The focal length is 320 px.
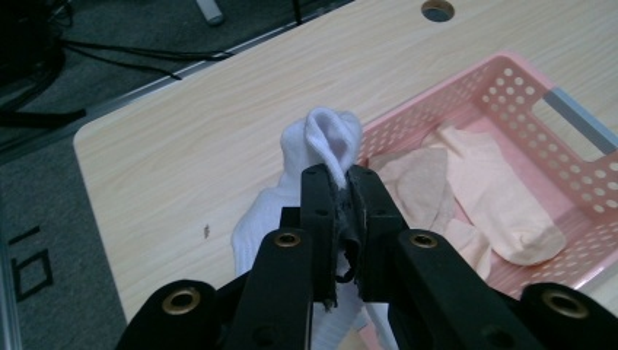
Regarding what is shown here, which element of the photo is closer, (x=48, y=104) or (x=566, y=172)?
(x=566, y=172)

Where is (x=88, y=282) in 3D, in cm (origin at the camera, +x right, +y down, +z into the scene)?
(-67.9, 32.9, 96.4)

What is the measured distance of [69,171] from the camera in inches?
43.85

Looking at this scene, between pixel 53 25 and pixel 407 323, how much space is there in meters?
1.899

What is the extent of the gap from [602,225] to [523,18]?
1.039 ft

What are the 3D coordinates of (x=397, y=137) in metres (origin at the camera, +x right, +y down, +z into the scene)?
(0.102, -0.044, 0.368)

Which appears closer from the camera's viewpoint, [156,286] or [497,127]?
[156,286]

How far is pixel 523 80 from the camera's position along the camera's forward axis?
1.101 feet

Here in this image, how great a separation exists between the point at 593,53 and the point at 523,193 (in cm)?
25.3

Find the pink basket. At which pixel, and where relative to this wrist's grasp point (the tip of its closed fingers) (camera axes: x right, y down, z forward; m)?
[544,88], offset (0.232, -0.097, 0.208)

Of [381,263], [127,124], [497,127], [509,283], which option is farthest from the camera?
[127,124]

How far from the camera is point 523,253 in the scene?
328mm

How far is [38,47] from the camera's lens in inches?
49.83

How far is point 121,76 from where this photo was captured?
50.38 inches

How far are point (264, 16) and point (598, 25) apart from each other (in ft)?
3.931

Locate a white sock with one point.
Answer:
[325,137]

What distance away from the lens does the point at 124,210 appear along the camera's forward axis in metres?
0.376

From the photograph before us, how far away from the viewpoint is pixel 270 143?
1.317 feet

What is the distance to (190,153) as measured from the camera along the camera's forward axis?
40.1cm
